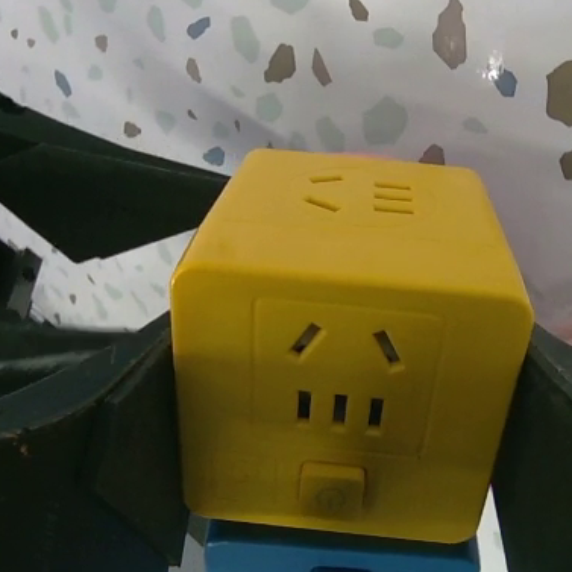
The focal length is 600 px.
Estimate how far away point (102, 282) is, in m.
0.403
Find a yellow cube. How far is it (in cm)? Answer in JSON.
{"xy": [354, 319], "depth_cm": 9.6}
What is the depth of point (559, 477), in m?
0.086
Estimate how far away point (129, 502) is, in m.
0.087
